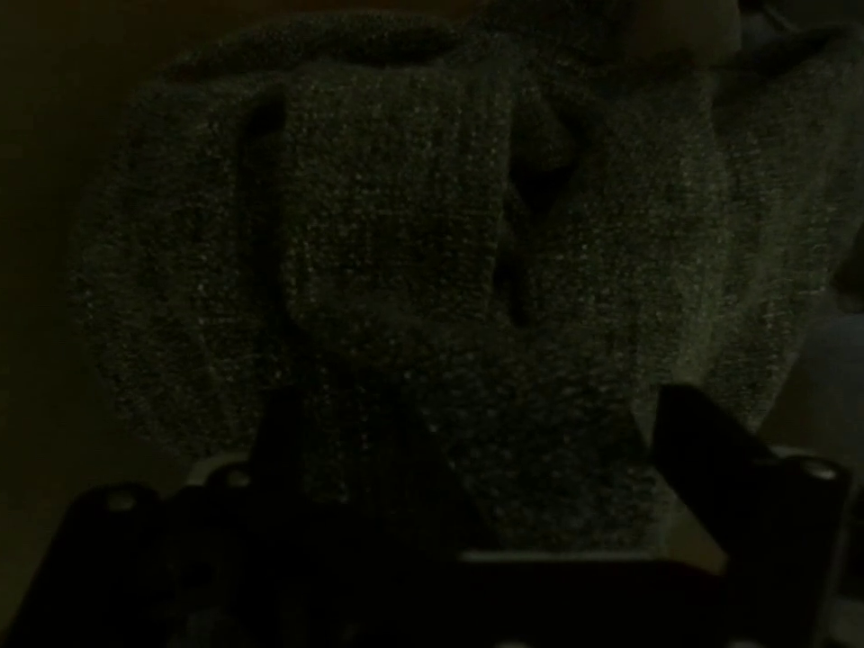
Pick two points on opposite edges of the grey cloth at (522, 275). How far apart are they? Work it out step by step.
Actual size ≈ 33.7 cm
Opposite edges: (76, 272), (828, 278)
Size in pixels = sqrt((828 - 76)^2 + (278 - 272)^2) = 752 px
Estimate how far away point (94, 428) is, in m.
0.34
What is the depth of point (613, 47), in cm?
39.1
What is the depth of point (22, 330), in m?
0.32
